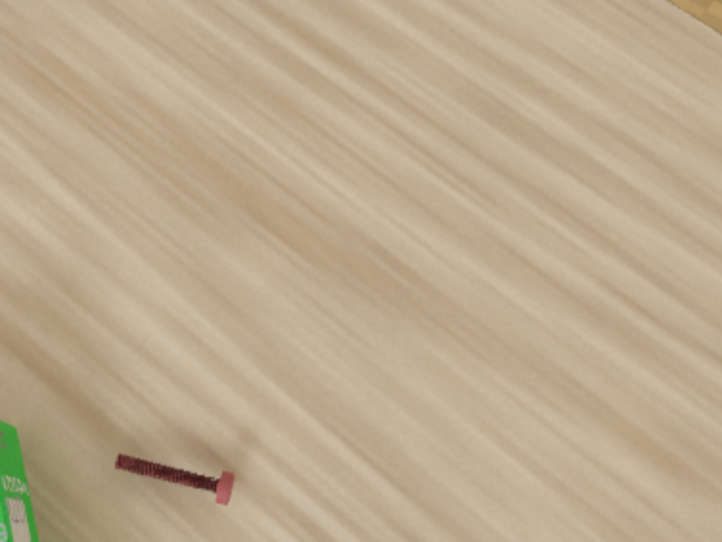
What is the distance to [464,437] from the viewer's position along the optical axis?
22.5 centimetres

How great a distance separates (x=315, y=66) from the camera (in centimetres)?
24.9

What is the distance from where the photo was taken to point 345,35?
25.2 cm

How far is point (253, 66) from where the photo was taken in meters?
0.248

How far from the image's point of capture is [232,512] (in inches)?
8.43

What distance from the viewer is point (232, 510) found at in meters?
0.214

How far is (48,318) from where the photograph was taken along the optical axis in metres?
0.223
